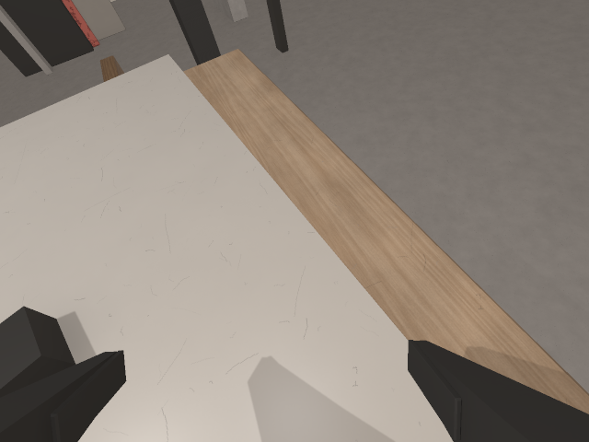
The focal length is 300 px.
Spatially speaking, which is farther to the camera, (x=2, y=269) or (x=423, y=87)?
(x=423, y=87)

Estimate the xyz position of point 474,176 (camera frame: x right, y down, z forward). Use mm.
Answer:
(667, -165, 1096)

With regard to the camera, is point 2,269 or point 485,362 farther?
point 2,269

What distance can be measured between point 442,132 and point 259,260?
130.8cm

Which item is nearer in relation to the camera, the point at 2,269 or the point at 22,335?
the point at 22,335

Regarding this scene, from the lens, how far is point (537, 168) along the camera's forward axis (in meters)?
1.067

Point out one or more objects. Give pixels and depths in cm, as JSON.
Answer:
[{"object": "block", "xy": [30, 349], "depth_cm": 16.2}]

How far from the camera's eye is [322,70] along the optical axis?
1.718m

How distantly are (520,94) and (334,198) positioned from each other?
5.116 ft

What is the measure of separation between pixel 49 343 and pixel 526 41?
2.160m

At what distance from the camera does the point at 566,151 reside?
1.090 meters

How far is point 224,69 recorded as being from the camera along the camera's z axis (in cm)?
37.0

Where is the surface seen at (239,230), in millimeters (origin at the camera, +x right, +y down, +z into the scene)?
(-40, 7, 216)

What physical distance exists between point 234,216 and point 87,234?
0.124 metres

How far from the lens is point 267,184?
0.783ft

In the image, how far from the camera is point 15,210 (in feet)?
0.905

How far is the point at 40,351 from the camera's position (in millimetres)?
161

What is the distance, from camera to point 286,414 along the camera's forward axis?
5.70 inches
